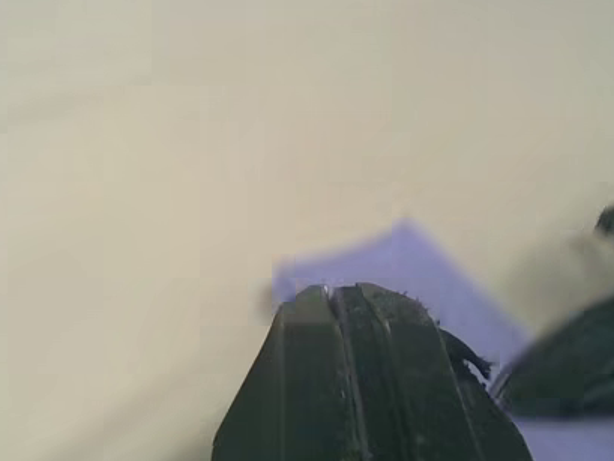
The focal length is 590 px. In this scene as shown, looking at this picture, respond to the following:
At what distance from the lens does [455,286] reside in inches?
7.87

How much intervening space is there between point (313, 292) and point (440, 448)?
0.03 metres

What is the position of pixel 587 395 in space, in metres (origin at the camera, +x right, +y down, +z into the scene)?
(0.070, 0.041, 0.145)

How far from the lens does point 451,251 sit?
0.21m

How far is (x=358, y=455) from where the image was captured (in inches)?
2.27

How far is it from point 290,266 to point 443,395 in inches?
5.22

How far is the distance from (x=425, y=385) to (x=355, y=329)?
0.01m

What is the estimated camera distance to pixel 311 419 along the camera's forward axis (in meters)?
0.06

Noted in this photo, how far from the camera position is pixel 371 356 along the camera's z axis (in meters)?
0.07

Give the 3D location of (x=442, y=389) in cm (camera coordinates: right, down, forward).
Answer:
(1.5, 1.7, 6.4)

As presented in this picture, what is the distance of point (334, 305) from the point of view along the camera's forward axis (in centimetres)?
7.8

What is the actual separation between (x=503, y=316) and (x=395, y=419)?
0.14 meters

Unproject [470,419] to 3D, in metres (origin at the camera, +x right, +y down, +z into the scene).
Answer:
(0.017, 0.020, 0.062)

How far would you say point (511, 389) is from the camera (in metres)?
0.15

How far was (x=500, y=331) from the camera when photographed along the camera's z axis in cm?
18.5

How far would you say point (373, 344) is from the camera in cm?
6.9

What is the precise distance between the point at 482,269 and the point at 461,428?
15.6cm
